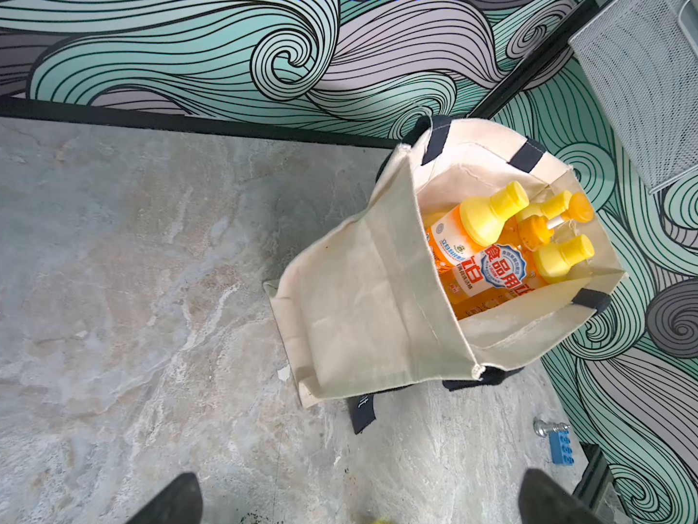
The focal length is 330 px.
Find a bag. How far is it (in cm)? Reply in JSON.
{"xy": [370, 330], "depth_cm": 27.1}
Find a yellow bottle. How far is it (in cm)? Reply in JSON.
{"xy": [464, 233], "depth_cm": 35.3}
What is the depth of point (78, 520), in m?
0.252
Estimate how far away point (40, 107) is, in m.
0.345
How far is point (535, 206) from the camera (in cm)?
39.3
